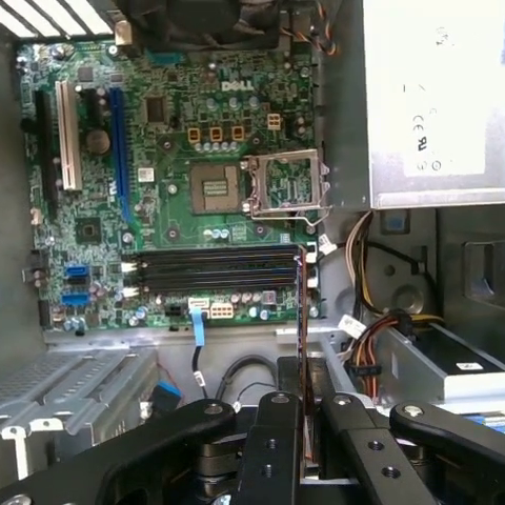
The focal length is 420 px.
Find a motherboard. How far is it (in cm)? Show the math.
Position in the image: (177, 183)
Edge pixels: (31, 189), (321, 176)
Span in pixels = sqrt((321 - 31)^2 + (189 - 176)^2) = 290 px
Actual span ≈ 24.6 cm
Distance = focal length * actual span / span in pixels = 420 * 24.6 / 290 = 35.6 cm
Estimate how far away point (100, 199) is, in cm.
35.5
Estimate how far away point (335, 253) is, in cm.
37.1
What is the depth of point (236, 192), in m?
0.354
